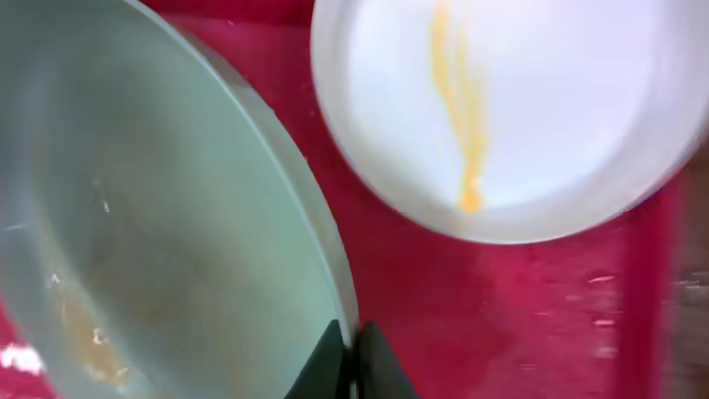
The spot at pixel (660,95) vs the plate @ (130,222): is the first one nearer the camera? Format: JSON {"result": false}
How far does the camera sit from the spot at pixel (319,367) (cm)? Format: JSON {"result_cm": 6.8}
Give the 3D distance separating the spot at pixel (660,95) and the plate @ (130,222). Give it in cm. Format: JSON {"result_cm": 23.4}
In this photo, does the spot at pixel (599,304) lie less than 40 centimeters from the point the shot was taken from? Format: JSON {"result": true}
